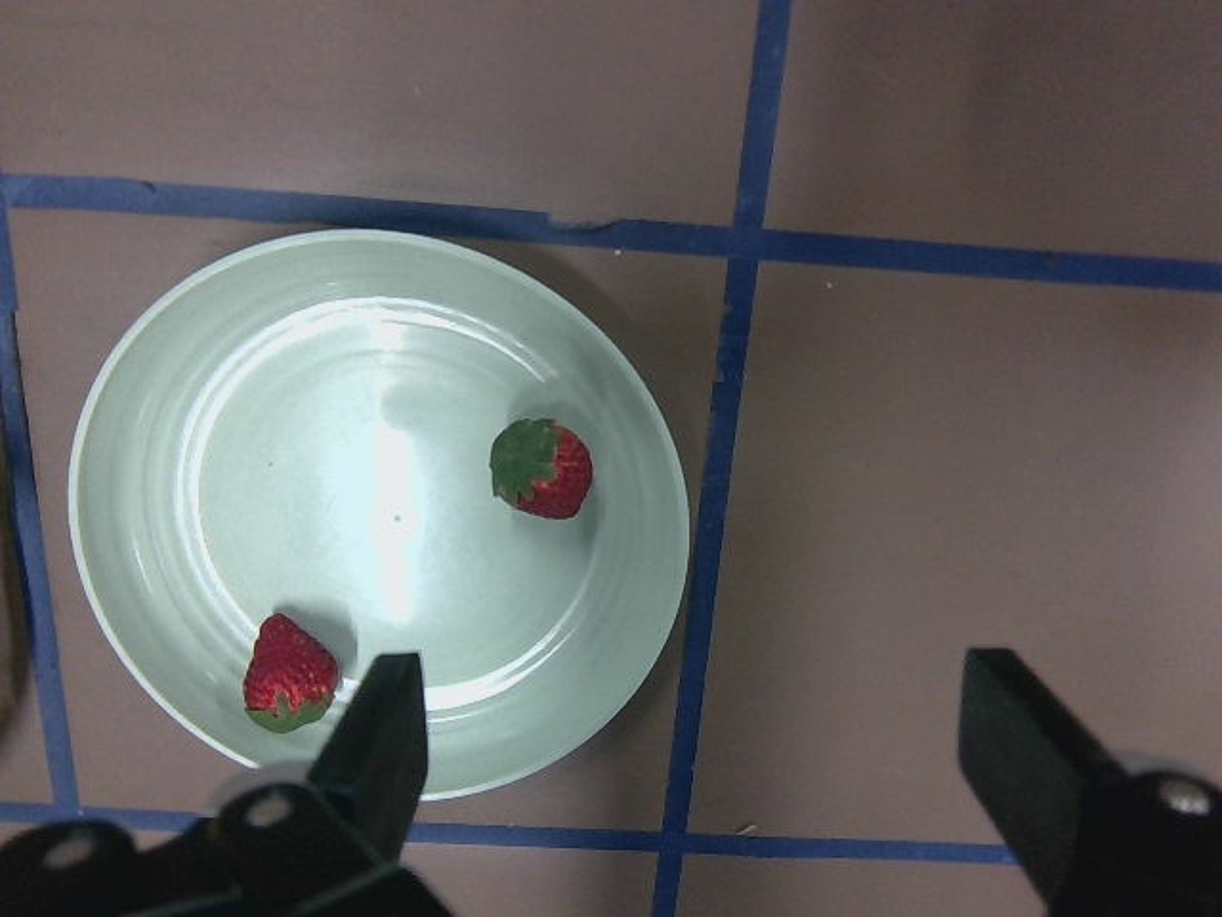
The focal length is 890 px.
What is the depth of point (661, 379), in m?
0.301
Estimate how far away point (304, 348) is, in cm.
28.6
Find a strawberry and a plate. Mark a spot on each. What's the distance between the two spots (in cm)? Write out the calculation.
Strawberry: at (541, 463), depth ≈ 27.5 cm
Plate: at (291, 425), depth ≈ 29.5 cm
Offset in the image plane ≈ 8.6 cm
Depth offset = 29.5 - 27.5 = 2.0 cm
Total distance = √(offset in the image plane² + depth offset²) = √(8.6² + 2.0²) = 8.8 cm
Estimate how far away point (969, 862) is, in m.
0.369
